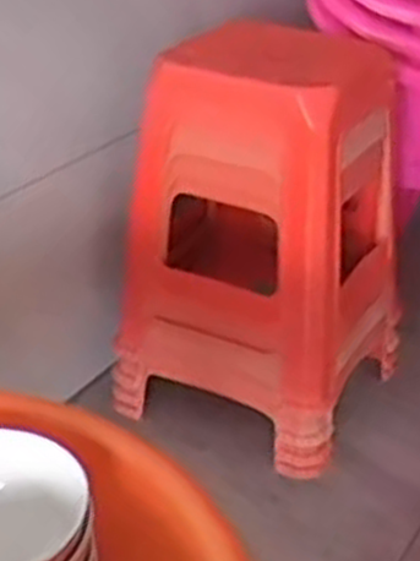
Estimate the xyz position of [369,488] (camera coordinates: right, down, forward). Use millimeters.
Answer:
(236, 307, 1437)

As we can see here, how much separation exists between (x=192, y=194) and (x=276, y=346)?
0.246 m

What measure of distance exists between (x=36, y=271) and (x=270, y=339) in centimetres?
35.3

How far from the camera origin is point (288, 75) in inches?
54.58

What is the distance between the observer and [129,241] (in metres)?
1.462

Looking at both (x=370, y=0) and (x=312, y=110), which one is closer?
(x=312, y=110)

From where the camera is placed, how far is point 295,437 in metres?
1.420

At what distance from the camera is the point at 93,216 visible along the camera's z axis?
1.440 m

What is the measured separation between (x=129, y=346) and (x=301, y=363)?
0.940ft

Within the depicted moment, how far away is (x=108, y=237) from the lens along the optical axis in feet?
4.805

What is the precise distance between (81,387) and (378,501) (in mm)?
483

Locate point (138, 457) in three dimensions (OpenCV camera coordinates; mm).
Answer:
(-40, 99, 552)

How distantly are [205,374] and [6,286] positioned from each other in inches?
12.43

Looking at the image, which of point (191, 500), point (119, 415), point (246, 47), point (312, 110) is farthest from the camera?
point (119, 415)

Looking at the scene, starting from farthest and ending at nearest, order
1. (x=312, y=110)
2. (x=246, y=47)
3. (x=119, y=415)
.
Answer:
(x=119, y=415), (x=246, y=47), (x=312, y=110)

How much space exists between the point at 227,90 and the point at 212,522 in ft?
2.829

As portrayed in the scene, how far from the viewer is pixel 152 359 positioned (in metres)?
1.490

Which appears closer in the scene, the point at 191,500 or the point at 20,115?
the point at 191,500

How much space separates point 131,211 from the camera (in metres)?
1.461

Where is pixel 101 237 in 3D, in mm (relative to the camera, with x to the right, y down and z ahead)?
(-162, -65, 1459)

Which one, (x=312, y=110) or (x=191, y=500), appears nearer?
(x=191, y=500)

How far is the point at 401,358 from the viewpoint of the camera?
5.545 feet

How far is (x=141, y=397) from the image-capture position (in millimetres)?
1522
